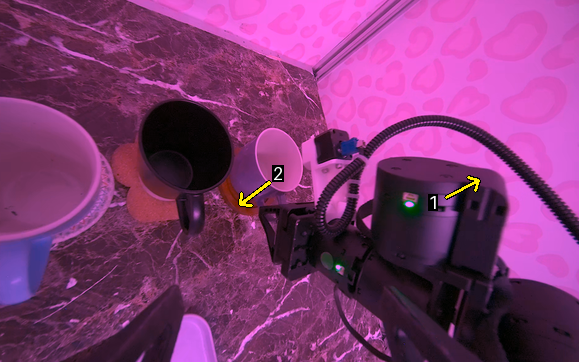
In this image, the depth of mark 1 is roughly 4.7 in.
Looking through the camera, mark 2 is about 12.8 in away.
